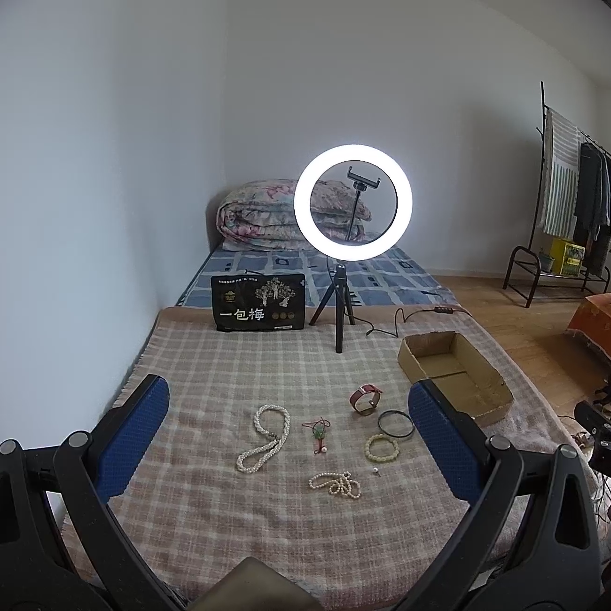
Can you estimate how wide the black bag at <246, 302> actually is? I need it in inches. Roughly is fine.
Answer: 6 in.
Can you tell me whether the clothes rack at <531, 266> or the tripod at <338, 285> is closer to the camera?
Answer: The tripod.
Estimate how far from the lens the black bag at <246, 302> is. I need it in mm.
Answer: 729 mm.
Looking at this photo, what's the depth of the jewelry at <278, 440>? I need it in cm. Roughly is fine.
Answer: 45 cm.
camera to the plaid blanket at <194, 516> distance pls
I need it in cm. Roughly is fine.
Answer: 31 cm.
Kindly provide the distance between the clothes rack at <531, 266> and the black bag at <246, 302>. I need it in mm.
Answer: 2196 mm.
